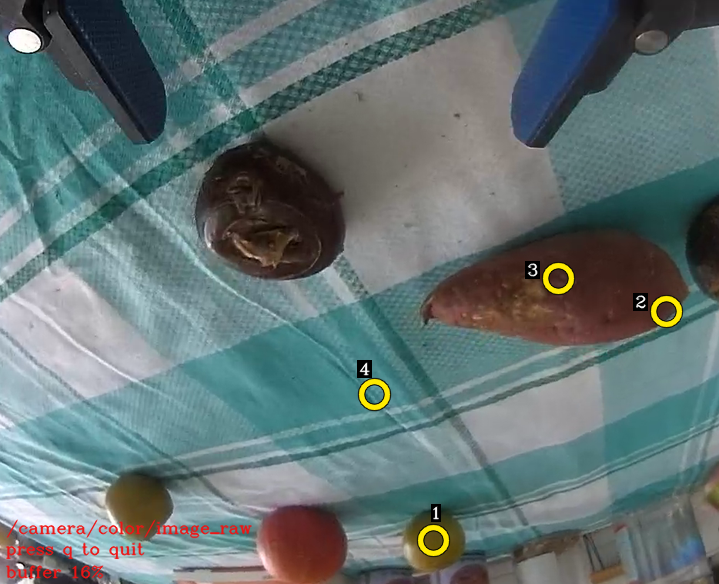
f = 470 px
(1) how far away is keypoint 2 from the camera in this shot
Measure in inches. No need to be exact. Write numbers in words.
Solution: Six inches.
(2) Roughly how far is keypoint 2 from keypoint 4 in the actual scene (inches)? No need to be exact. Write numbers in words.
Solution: Five inches.
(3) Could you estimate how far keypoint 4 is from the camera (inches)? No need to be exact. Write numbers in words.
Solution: Nine inches.
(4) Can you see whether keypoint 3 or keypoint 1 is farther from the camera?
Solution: Keypoint 1.
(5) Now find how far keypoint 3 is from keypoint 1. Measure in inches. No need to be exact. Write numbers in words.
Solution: Ten inches.
